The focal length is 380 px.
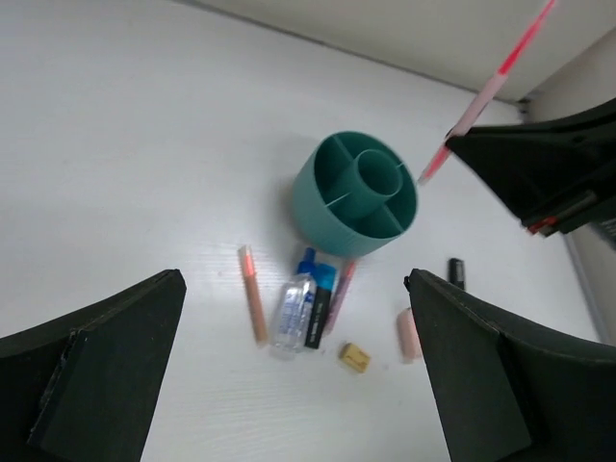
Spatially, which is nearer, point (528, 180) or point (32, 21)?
point (528, 180)

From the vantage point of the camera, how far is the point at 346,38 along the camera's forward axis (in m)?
0.675

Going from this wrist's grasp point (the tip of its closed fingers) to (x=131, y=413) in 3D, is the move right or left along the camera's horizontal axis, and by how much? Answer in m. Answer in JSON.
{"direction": "left", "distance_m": 0.046}

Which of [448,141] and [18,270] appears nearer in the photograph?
[448,141]

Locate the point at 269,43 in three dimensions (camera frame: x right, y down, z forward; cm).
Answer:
(-6.7, -30.9, 60.1)

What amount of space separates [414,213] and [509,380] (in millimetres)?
402

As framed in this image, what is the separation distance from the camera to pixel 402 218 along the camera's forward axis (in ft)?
1.546

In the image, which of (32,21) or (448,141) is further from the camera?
(32,21)

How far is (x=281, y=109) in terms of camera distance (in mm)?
560

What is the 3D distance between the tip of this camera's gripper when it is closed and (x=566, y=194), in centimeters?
21.7

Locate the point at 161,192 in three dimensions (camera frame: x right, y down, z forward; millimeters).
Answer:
(-174, -52, 437)

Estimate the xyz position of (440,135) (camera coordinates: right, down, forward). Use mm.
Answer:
(241, -188, 698)

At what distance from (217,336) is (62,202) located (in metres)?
0.214

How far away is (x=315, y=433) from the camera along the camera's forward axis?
0.410 meters

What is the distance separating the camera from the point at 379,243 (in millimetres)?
433

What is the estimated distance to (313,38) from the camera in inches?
26.23

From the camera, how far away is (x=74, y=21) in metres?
0.471

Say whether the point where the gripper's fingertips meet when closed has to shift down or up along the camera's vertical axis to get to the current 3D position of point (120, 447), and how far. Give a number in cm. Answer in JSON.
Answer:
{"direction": "down", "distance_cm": 4.1}

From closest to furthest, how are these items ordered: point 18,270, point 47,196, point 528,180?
1. point 528,180
2. point 18,270
3. point 47,196

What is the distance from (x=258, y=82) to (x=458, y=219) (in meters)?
0.392

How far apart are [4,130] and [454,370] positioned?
48.5cm

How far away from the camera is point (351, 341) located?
1.540 feet

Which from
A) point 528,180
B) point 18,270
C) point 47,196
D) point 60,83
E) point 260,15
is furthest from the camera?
point 260,15

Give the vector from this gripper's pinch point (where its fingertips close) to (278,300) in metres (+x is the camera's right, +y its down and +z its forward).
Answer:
(-0.032, 0.060, 0.299)

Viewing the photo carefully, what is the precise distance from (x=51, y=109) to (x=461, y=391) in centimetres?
49.6

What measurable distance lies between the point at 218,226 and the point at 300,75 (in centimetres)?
30.5

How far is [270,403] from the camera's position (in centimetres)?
40.3
